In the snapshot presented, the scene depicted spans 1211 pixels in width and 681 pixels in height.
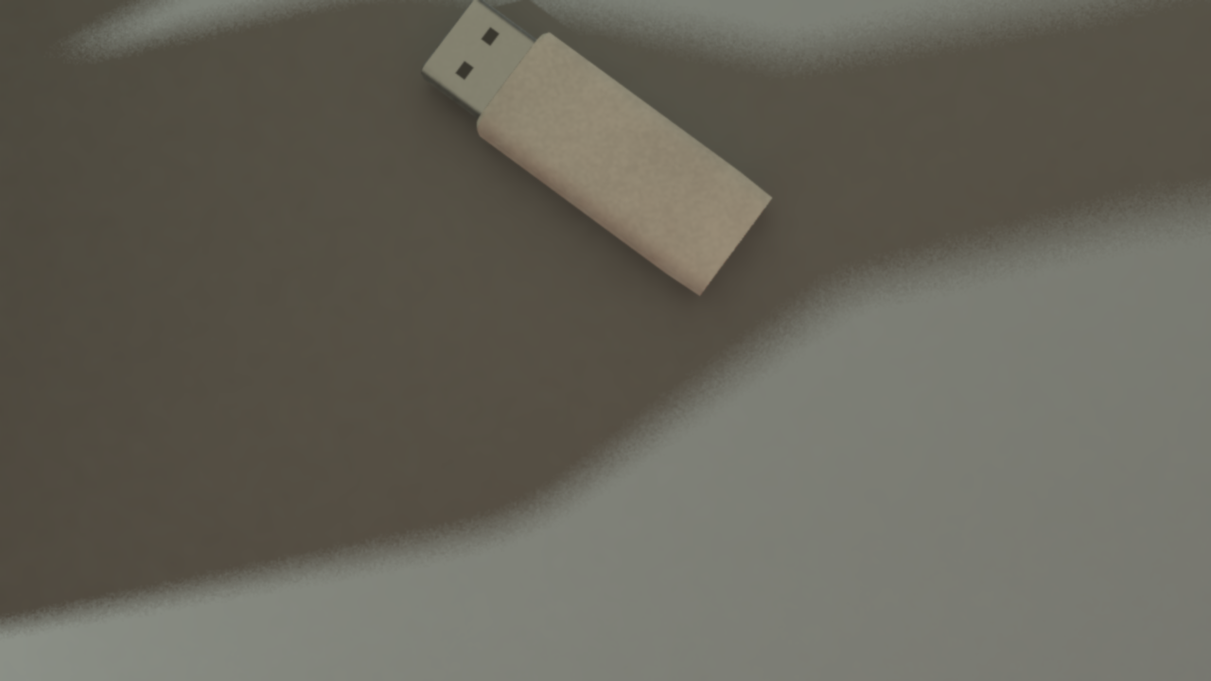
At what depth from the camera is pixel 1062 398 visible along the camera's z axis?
0.776 feet

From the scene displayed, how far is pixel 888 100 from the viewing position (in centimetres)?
23.9

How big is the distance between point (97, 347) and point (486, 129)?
0.221 ft

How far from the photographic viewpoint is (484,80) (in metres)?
0.23

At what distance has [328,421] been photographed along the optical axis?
0.24 meters

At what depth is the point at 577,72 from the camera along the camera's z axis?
0.754 feet

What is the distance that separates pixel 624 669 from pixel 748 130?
0.273 ft

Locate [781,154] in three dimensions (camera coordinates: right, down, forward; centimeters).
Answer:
(2.7, -2.8, 23.9)

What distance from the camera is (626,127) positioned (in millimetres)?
229

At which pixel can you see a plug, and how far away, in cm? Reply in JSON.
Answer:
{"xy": [596, 144], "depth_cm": 22.9}

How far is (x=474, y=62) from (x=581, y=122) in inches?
0.72

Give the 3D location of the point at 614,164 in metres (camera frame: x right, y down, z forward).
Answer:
(0.001, -0.026, 0.229)

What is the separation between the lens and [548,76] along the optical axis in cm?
23.0

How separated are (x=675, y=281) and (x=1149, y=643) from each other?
8.9 centimetres

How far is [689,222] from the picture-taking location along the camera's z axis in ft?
0.75
